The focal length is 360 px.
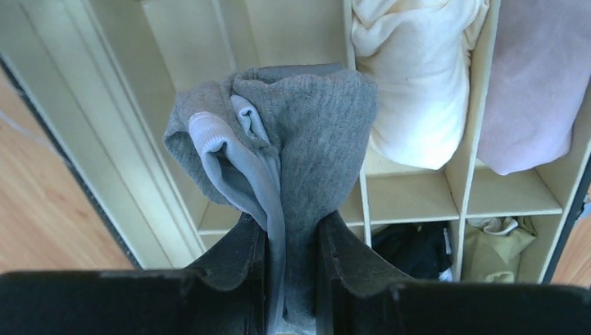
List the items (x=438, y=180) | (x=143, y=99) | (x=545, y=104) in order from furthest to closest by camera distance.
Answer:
(x=438, y=180), (x=143, y=99), (x=545, y=104)

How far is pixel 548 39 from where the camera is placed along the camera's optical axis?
0.509 ft

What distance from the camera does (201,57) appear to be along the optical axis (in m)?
0.214

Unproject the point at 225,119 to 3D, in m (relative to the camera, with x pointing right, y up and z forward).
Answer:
(-0.021, 0.014, 0.105)

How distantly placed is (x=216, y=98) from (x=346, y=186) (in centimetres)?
4.9

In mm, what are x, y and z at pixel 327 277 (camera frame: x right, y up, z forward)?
(6, -22, 71)

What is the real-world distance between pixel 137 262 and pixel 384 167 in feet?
0.590

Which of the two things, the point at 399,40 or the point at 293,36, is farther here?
the point at 293,36

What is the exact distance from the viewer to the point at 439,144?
180 millimetres

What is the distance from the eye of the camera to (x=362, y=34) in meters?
0.150

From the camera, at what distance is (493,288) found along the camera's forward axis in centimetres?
3.4

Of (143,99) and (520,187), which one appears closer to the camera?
(143,99)

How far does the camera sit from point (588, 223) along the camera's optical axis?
275 mm

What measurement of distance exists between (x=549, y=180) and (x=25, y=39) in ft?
0.966

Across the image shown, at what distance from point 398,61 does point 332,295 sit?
0.390 feet

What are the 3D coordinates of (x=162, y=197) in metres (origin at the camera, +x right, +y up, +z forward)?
(-0.084, -0.019, 0.224)

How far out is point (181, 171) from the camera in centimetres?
22.7

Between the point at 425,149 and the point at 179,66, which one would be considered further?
the point at 179,66

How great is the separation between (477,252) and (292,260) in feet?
0.563

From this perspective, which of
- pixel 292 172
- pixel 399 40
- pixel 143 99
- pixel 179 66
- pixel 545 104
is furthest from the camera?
pixel 179 66

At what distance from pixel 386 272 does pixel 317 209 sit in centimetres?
4.0

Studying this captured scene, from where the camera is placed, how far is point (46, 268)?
1.216ft

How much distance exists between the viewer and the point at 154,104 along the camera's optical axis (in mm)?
203
